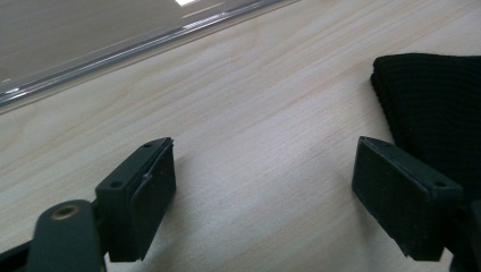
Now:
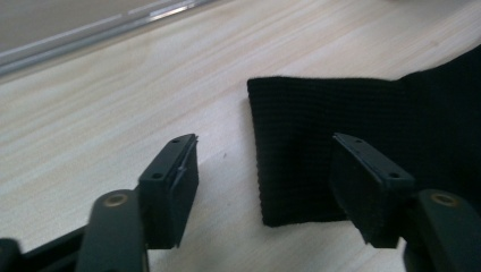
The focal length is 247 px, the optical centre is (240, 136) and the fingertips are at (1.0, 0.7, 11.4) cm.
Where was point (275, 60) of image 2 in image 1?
[390, 42]
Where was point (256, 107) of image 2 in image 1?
[387, 86]
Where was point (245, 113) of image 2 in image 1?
[367, 97]
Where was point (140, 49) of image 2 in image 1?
[249, 34]
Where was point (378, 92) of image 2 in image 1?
out of view
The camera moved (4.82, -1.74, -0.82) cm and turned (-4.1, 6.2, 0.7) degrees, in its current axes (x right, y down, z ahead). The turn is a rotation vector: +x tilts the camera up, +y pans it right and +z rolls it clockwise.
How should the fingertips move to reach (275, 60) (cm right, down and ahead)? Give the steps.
Match in image 1: (390, 42)
Lens distortion: small
Corrected for the turn = (390, 42) rotated by (4.1, -6.2, -0.7) degrees = (358, 26)
Shift in x = 358 - 275 = 83 px
Pixels from centre = 358 - 240 = 118 px
Depth = (focal length * move right - pixels from centre * move ahead) / shift = (247 * 4.82 - 118 * (-0.82)) / 83 = (1190.54 - (-96.76)) / 83 = 1287.3 / 83 = 15.5 cm
Right of the camera = (x - centre x) * depth / focal length = (275 - 240) * 15.5 / 247 = 2.2 cm
Down from the camera = (y - centre y) * depth / focal length = (60 - 136) * 15.5 / 247 = -4.8 cm
From the fingertips = (right, down, depth) - fingertips = (2.2, -4.8, 15.5) - (1.0, 0.7, 11.4) = (1.2, -5.5, 4.1) cm
Between the fingers? no
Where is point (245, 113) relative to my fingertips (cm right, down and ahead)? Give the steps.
Match in image 1: (367, 97)
Lens distortion: small
Corrected for the turn = (367, 97) rotated by (4.1, -6.2, -0.7) degrees = (336, 80)
Shift in x = 336 - 245 = 91 px
Pixels from centre = 336 - 240 = 96 px
Depth = (focal length * move right - pixels from centre * move ahead) / shift = (247 * 4.82 - 96 * (-0.82)) / 91 = (1190.54 - (-78.72)) / 91 = 1269.26 / 91 = 13.9 cm
Right of the camera = (x - centre x) * depth / focal length = (245 - 240) * 13.9 / 247 = 0.3 cm
Down from the camera = (y - centre y) * depth / focal length = (113 - 136) * 13.9 / 247 = -1.3 cm
From the fingertips = (right, down, depth) - fingertips = (0.3, -1.3, 13.9) - (1.0, 0.7, 11.4) = (-0.7, -2.0, 2.5) cm
Between the fingers? no
